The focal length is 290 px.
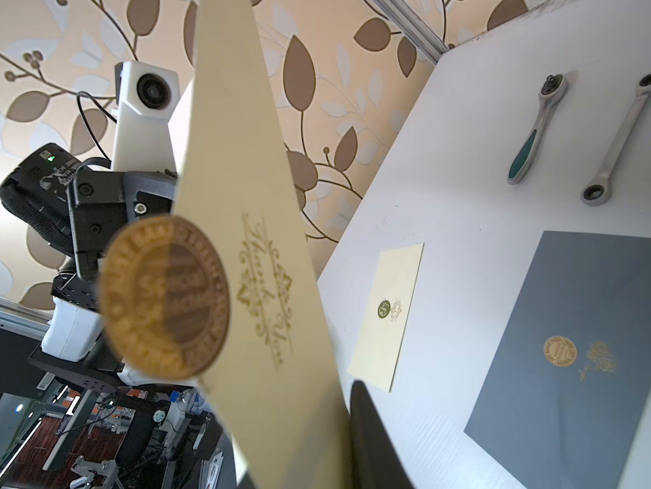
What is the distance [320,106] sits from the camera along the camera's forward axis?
72.0 cm

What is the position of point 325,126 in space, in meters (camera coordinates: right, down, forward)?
(0.000, -0.288, 0.736)

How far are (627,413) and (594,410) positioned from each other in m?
0.019

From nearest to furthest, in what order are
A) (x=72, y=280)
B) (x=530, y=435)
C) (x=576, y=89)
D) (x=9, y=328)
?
(x=530, y=435), (x=72, y=280), (x=576, y=89), (x=9, y=328)

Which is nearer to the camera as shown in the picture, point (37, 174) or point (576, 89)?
point (37, 174)

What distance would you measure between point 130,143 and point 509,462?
41.1cm

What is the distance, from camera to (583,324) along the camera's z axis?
25.6cm

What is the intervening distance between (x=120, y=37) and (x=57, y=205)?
1.618ft

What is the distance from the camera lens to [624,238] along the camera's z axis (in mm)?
256

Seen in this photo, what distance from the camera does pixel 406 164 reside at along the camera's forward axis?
2.095ft

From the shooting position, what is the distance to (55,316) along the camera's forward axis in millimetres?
344

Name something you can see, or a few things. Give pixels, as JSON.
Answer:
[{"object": "round gold seal", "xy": [166, 297]}]

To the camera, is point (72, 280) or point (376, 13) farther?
point (376, 13)

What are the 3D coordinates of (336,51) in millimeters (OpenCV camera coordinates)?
(26, -444, 694)

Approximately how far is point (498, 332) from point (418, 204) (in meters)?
0.269

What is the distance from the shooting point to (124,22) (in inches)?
21.36

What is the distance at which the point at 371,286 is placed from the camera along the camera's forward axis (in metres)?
0.552

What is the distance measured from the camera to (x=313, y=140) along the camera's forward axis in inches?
29.03
